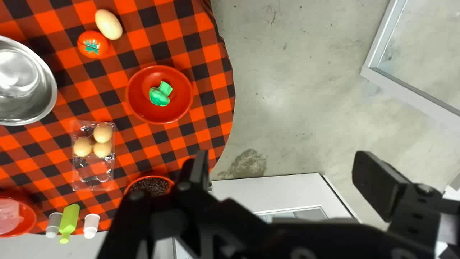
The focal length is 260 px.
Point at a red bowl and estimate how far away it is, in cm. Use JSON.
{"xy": [155, 114], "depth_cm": 69.3}
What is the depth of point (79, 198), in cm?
81.8
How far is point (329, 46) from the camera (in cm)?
133.0
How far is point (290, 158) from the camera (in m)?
1.708
